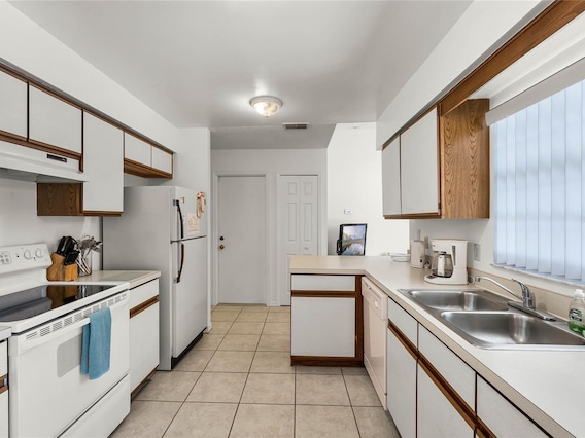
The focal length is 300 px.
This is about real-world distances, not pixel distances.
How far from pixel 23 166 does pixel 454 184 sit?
2.35 m

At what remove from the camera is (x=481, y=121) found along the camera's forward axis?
1.89 metres

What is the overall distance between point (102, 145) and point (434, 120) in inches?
91.1

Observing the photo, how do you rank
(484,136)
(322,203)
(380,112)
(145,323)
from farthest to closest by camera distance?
1. (322,203)
2. (380,112)
3. (145,323)
4. (484,136)

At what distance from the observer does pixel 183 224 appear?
2.85 metres

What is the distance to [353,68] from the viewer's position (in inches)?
83.8

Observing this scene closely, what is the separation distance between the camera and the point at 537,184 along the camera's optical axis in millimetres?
1521

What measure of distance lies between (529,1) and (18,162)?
226 centimetres

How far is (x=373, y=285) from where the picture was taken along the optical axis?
2.27 meters

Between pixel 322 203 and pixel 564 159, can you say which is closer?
pixel 564 159

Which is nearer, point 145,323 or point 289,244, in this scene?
point 145,323

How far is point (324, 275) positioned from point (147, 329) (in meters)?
1.49

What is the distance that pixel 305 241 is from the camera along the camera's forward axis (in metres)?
4.67

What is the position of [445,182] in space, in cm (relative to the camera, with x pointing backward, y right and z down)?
(-188, 94, -22)

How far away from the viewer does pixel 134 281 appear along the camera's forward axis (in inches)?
85.9

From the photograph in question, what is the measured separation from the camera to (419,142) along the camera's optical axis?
2133mm

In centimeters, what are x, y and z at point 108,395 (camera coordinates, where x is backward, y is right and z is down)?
(-179, -110, 106)

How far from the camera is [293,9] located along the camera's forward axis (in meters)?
1.52

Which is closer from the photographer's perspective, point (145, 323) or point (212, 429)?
point (212, 429)

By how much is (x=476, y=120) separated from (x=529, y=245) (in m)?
0.81

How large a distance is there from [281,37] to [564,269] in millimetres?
1834

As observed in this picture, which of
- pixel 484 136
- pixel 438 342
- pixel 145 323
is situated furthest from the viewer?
pixel 145 323

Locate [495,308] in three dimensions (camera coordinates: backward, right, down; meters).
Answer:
(-1.55, 1.03, 0.46)
